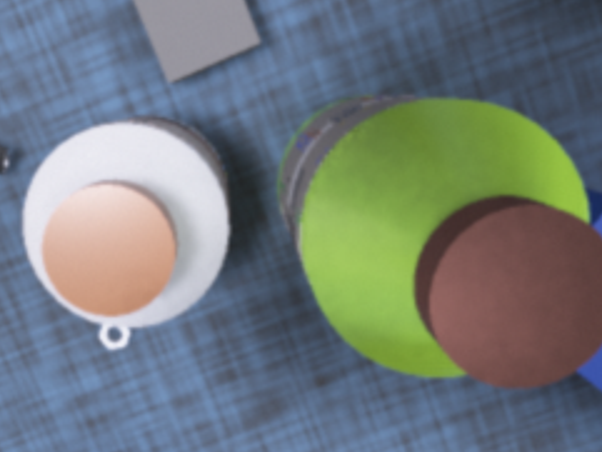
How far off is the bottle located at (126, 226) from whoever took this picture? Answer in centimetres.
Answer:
19.1 cm
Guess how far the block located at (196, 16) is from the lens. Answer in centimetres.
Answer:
26.5 cm
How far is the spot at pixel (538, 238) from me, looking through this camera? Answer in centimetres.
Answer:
14.1 cm
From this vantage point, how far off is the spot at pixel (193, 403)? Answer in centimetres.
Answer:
31.4 cm
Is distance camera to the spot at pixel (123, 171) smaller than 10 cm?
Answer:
nope
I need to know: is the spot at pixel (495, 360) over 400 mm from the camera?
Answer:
nope
